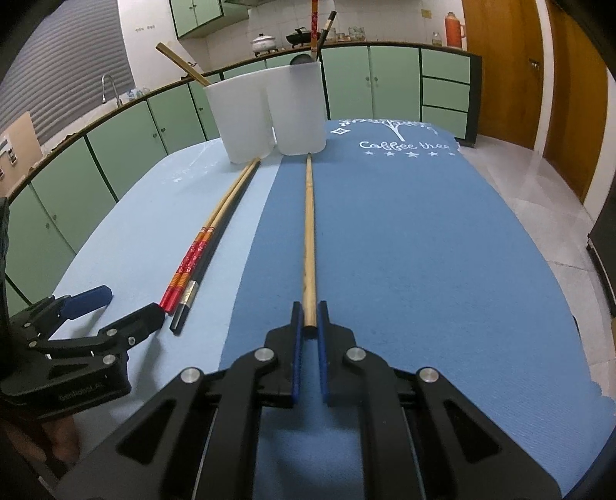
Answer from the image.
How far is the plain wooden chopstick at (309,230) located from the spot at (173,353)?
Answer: 12.9 centimeters
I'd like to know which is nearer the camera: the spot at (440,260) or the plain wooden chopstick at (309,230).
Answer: the spot at (440,260)
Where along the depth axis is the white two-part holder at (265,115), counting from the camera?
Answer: 26.3 centimeters
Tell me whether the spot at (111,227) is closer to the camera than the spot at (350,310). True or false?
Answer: false
